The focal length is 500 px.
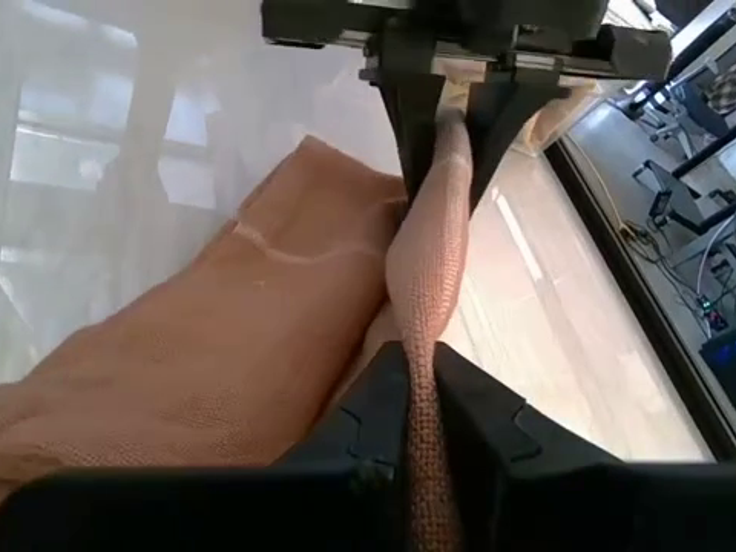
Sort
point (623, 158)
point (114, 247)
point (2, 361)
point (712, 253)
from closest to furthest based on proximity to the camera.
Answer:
point (2, 361)
point (114, 247)
point (712, 253)
point (623, 158)

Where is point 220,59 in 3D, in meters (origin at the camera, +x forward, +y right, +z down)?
(0.344, -0.102, -0.150)

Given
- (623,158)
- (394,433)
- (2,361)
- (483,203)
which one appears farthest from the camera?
(623,158)

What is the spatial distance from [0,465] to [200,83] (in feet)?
0.810

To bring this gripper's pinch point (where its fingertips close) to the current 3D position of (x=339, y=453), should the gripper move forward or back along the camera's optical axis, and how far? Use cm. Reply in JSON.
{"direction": "back", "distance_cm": 4.9}

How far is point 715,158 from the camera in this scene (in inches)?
136.93

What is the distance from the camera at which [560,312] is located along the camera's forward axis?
1.281ft

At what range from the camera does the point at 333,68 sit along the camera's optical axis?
423 mm

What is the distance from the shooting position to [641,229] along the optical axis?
2902 millimetres

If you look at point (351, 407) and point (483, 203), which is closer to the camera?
point (351, 407)

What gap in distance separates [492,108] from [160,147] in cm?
17.5

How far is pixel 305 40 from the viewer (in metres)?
0.189

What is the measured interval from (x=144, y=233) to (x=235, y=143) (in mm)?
95

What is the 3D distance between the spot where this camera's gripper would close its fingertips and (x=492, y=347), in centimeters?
22.6

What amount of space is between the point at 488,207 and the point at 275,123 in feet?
0.632

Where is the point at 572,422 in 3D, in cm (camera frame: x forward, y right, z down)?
(32.2, 13.3, 9.6)

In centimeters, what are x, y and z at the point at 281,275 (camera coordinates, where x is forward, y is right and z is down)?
(23.9, -4.1, 0.0)

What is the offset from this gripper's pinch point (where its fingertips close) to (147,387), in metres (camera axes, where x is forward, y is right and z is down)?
(0.068, -0.090, 0.020)

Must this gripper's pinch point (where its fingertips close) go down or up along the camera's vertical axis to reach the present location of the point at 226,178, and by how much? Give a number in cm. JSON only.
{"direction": "up", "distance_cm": 7.4}

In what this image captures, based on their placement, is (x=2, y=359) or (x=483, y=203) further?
(x=483, y=203)

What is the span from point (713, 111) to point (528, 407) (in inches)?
180.36

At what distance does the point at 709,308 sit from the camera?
2.770 meters

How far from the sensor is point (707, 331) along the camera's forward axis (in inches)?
104.95

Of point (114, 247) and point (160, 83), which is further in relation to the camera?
point (160, 83)

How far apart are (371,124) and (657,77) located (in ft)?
0.745

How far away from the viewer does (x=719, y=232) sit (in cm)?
287.3

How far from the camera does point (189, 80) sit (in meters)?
0.314
